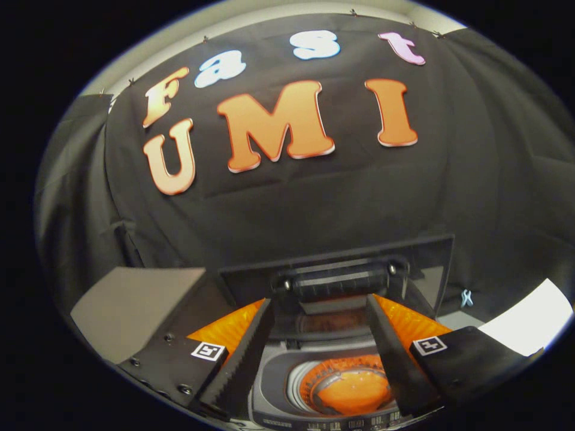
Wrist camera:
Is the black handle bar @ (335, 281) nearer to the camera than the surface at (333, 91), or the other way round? Looks like the black handle bar @ (335, 281).
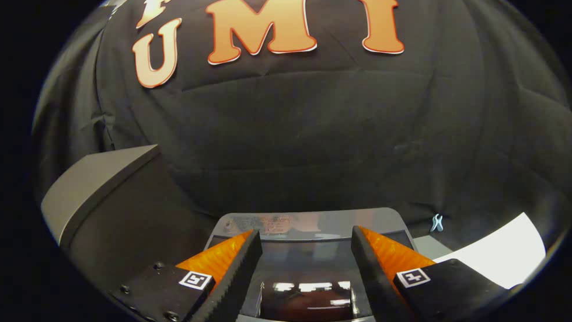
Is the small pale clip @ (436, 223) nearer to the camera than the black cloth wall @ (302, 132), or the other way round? Looks like the black cloth wall.
